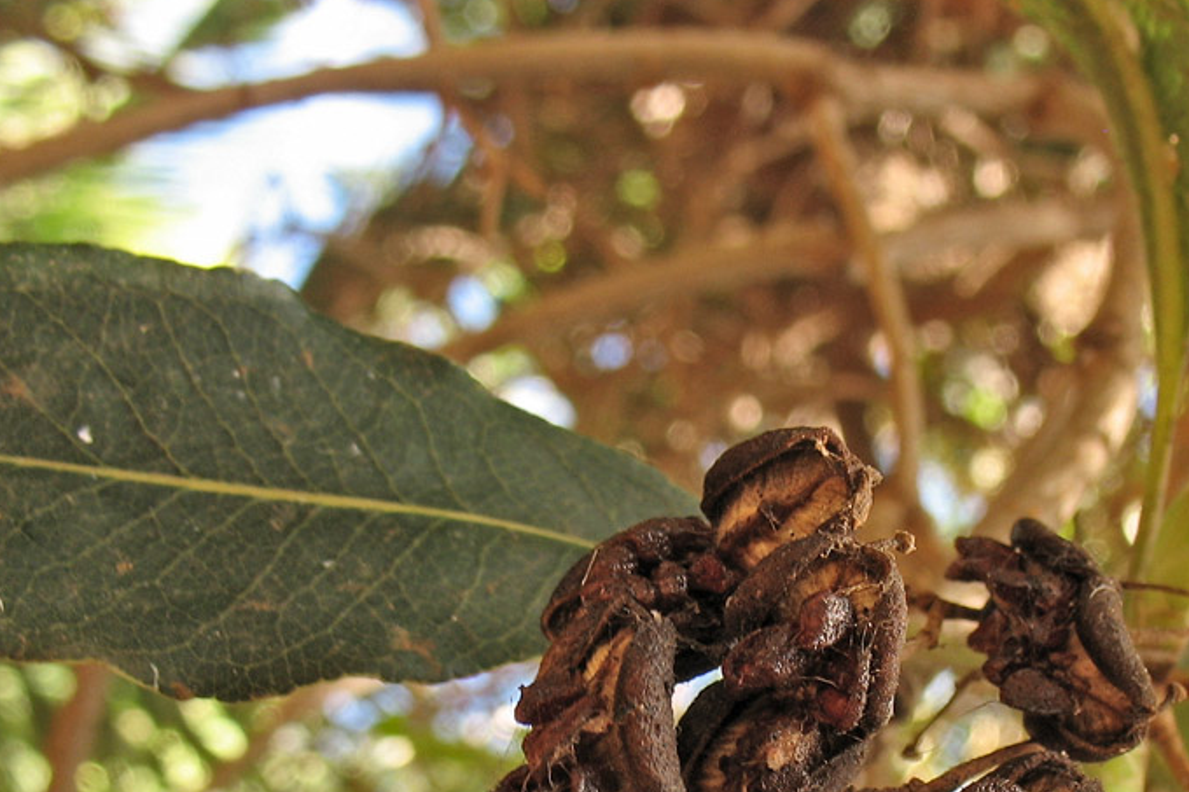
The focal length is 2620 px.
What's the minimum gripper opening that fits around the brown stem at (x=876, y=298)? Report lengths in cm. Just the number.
0.3
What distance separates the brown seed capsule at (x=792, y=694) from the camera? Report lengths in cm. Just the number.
16.7
